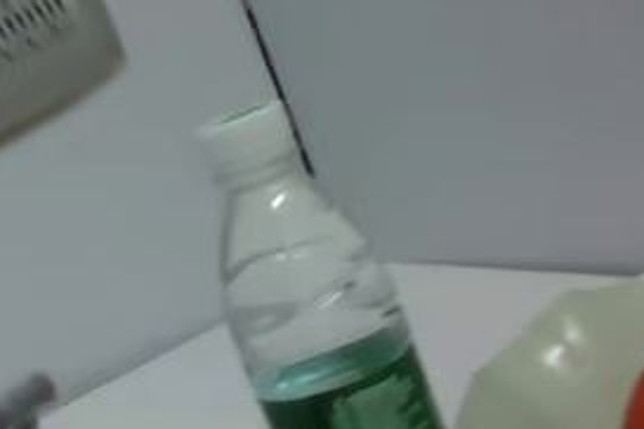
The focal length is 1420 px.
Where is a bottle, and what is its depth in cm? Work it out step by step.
Location: (312, 305)
Endpoints: (253, 382), (407, 323)
Size in pixels = sqrt((407 - 253)**2 + (382 - 323)**2) = 165 px
Physical size ~ 5.8 cm
Distance = focal length * physical size / size in pixels = 1420 * 5.8 / 165 = 49.9 cm
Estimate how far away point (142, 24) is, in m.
0.930
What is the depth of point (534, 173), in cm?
77.6
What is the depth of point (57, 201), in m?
0.913
